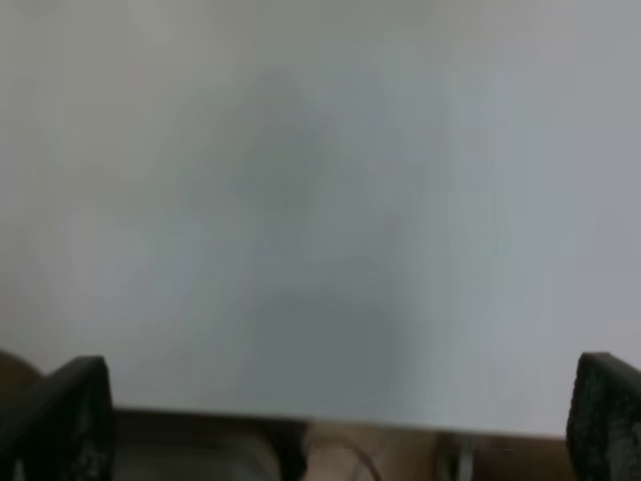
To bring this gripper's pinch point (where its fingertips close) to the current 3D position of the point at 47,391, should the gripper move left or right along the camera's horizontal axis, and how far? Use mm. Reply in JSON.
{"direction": "left", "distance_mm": 49}

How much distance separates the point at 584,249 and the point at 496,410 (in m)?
0.091

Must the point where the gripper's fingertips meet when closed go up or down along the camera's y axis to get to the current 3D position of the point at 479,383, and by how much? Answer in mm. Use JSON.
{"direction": "down", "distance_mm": 38}

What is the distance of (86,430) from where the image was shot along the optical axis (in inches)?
4.18

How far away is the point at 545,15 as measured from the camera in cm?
30.4

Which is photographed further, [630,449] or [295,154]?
[295,154]

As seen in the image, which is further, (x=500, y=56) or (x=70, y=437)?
(x=500, y=56)

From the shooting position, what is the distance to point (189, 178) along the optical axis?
313 mm

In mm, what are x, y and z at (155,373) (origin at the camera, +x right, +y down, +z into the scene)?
(-84, 66, 312)

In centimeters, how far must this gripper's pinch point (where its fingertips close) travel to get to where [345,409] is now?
19.3

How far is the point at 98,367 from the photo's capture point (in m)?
0.112

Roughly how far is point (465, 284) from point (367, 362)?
0.063 metres

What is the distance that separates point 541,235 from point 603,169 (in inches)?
1.75

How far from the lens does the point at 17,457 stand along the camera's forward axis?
0.278 feet

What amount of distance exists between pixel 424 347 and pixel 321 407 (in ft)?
0.198

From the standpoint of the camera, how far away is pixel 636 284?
300 millimetres

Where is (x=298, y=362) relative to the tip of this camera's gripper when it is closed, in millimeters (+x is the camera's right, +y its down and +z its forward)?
(-15, 29, 188)

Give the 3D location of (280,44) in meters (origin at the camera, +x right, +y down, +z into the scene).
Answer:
(-0.019, -0.103, 0.311)

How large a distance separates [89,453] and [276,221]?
209mm

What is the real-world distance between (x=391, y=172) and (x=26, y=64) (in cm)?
19.9

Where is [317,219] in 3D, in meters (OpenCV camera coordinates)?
(0.000, -0.013, 0.309)

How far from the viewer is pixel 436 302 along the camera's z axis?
0.305 m

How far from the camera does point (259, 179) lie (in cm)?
31.1

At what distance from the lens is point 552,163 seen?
303 millimetres
